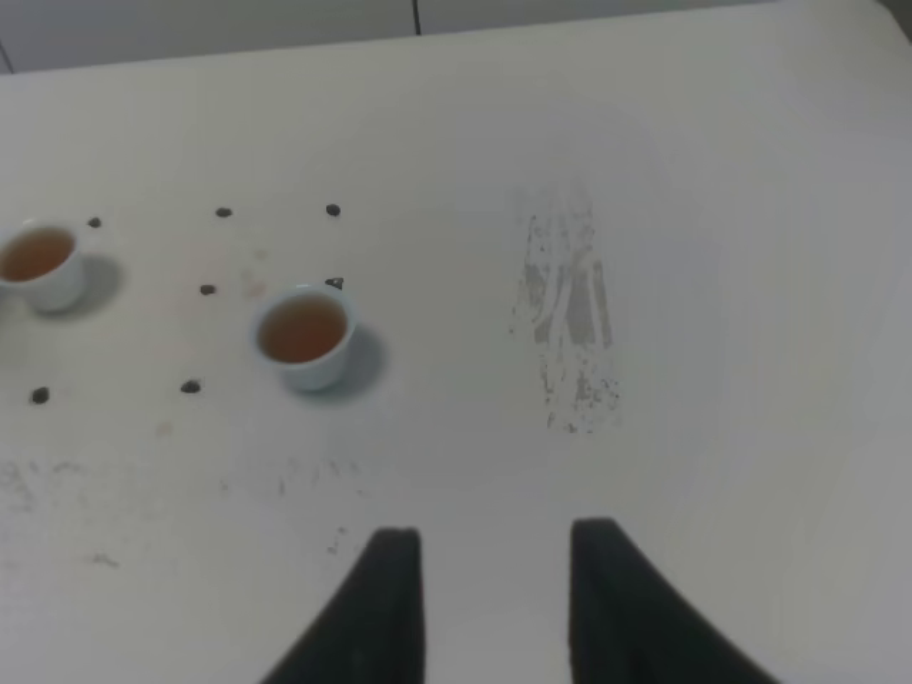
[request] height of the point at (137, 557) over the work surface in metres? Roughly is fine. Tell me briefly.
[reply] Measured up from the work surface, the point at (137, 557) is at 0.00 m.
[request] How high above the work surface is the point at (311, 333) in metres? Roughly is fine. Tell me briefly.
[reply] The point at (311, 333) is 0.03 m above the work surface.
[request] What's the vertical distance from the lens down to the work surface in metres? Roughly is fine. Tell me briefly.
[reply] The lens's height over the work surface is 0.35 m.
